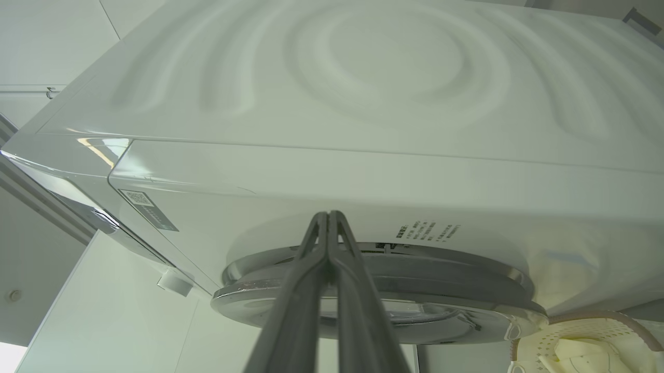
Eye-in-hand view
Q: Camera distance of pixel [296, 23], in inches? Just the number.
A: 13.2
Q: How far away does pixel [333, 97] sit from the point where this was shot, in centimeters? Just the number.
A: 24.1
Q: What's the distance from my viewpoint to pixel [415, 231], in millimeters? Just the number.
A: 197
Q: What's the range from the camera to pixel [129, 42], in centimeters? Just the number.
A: 30.9
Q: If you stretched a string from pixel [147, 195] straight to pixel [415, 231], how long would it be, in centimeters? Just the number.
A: 20.5
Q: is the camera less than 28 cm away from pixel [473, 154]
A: yes
